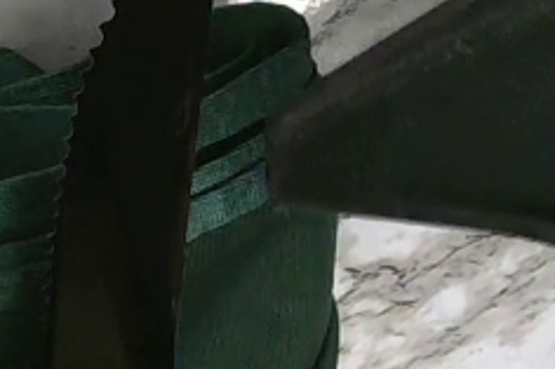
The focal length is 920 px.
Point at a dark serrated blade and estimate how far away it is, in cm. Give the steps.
Position in the image: (144, 81)
Opposite edges: (75, 133), (194, 146)
Apparent span = √((194 − 75)² + (146 − 133)²) = 120 px
Actual span ≈ 1.6 cm
Depth = focal length × actual span ÷ apparent span = 920 × 1.6 ÷ 120 = 12.3 cm
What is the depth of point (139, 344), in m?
0.128
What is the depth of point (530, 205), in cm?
10.5
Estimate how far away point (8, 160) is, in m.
0.131
